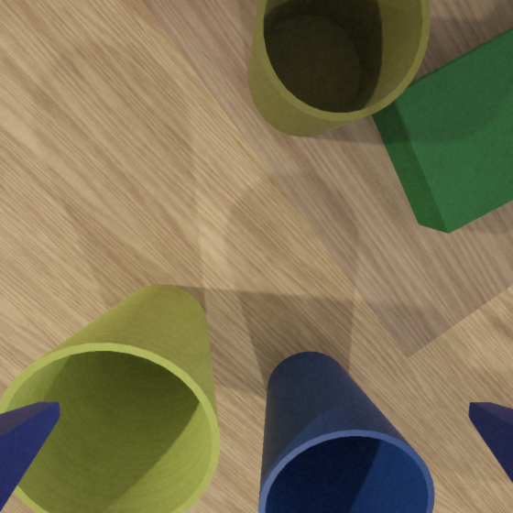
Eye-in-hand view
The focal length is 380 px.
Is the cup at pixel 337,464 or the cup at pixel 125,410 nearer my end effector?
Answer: the cup at pixel 125,410
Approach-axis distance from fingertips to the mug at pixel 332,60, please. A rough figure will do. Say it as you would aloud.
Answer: five inches
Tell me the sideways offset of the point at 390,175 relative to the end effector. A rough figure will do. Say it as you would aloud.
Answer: right three inches
